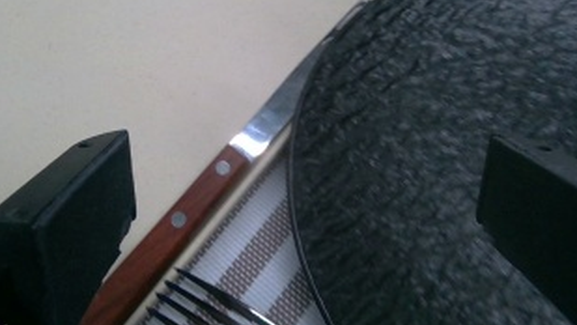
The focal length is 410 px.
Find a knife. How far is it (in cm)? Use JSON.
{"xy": [135, 277], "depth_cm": 15.4}
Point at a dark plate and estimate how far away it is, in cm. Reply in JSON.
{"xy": [508, 45], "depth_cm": 17.9}
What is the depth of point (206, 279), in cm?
16.3
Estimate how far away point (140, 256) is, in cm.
15.7
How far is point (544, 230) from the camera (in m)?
0.08
